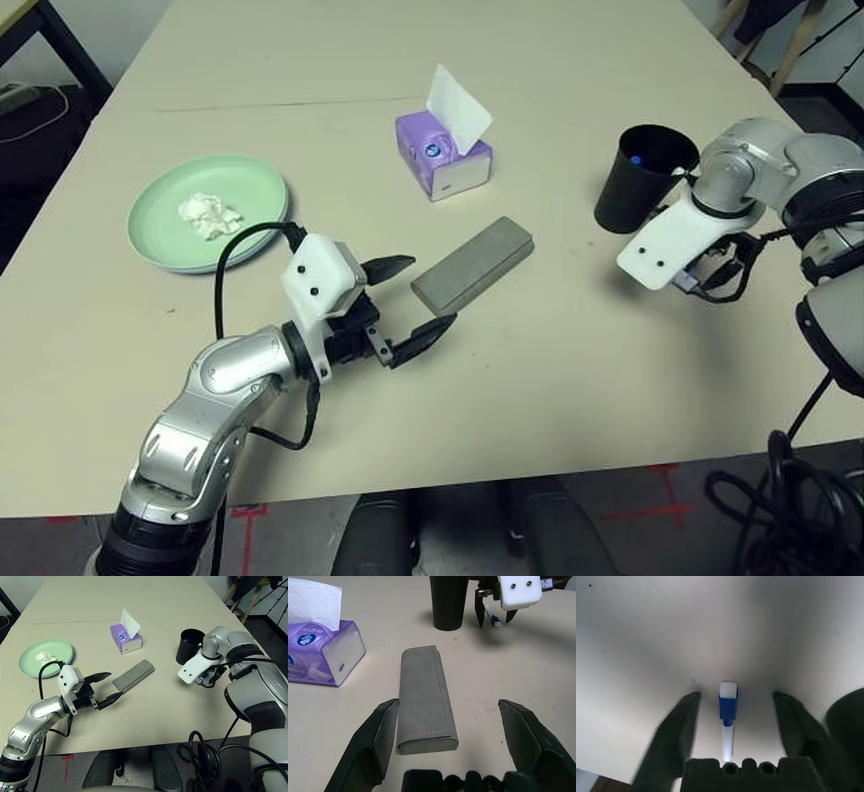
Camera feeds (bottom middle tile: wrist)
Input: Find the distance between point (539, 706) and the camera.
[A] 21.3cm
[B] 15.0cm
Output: A
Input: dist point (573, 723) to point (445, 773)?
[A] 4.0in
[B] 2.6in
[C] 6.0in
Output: C
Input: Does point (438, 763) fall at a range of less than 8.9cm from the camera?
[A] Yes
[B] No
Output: B
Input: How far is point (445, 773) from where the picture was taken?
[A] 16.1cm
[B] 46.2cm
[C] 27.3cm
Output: A
